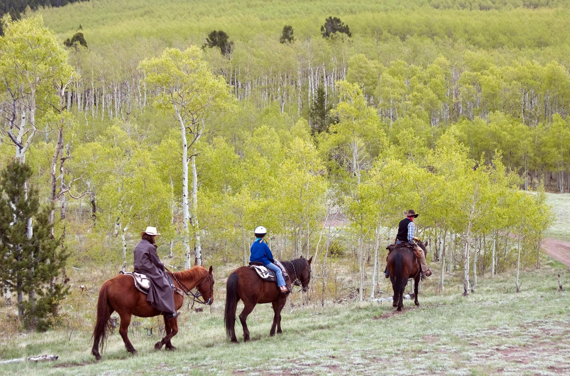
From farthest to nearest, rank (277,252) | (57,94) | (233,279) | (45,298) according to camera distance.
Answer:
(277,252) > (57,94) > (45,298) > (233,279)

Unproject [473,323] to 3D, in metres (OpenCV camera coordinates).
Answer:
(5.22, 3.76, 12.58)

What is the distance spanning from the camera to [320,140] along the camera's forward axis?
46.5 m

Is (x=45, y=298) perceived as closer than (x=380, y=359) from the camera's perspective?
No

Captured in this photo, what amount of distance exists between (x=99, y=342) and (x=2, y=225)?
5509mm

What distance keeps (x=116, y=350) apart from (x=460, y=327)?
28.8 feet

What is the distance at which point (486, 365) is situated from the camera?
26.4ft

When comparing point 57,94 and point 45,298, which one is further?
point 57,94

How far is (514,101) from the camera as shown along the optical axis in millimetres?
75125

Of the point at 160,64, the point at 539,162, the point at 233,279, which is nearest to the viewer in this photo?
the point at 233,279

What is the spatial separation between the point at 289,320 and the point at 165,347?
5374mm

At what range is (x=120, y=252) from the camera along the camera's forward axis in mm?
35531

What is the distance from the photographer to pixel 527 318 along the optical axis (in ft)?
42.0

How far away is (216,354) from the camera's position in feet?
32.4

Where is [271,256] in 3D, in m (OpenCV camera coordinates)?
(-0.36, 1.79, 11.93)

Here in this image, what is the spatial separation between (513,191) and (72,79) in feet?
86.6

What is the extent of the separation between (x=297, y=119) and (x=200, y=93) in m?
46.9

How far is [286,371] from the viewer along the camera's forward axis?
8.43 m

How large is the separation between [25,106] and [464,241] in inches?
1090

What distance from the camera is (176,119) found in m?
24.1

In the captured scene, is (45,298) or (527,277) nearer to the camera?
(45,298)

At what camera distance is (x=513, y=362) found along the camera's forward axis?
8117 mm

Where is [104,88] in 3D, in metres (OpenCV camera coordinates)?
(-31.23, -17.18, 78.56)
